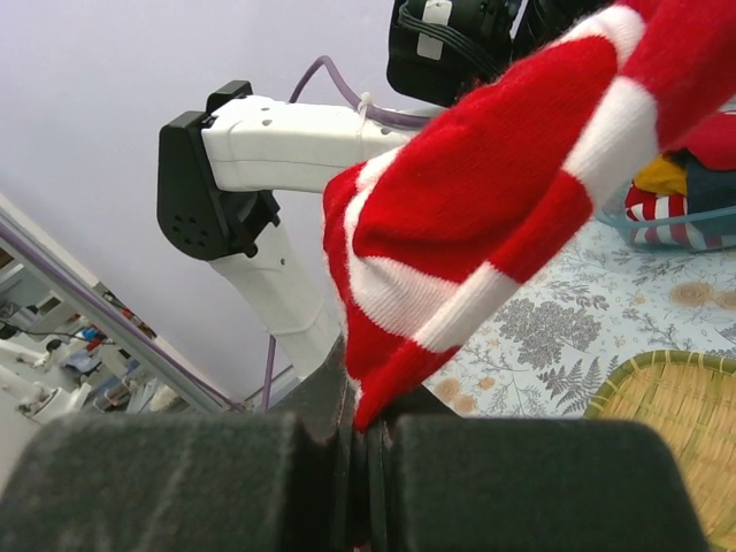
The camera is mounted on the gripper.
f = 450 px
The surface at (192, 354) from the surface at (499, 162), distance? (Unit: centimeters) Format: JSON
Answer:
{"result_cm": 82.1}
From this vantage point, how far off is the surface at (165, 378)? (Unit: centimeters) Format: JSON
Answer:
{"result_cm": 77.2}
distance from camera to the surface at (212, 246)? (Unit: centimeters) Format: JSON
Answer:
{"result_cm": 37.8}
